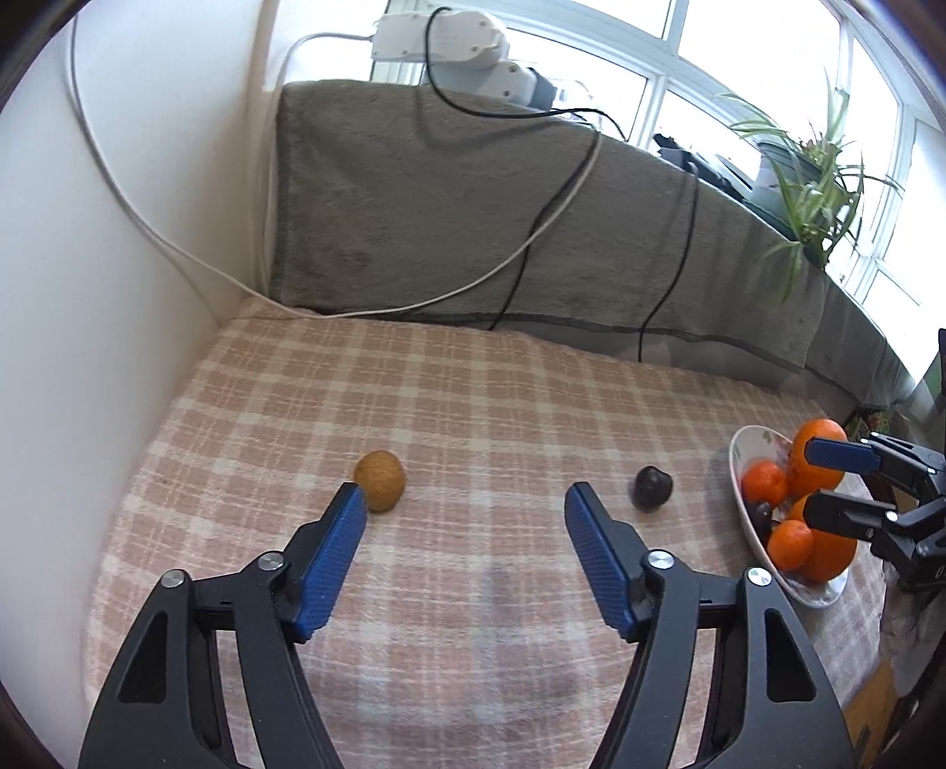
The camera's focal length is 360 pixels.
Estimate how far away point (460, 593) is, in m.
0.154
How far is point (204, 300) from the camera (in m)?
0.215
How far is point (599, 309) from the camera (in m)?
0.330
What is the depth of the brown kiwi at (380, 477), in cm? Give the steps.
Real size ≈ 3.0 cm
Edge pixels: (367, 453), (395, 505)
Apparent size = √((395 - 367)² + (505 - 453)²) = 59 px
Distance from the camera = focal length × real size / apparent size = 360 × 3.0 / 59 = 18.3 cm
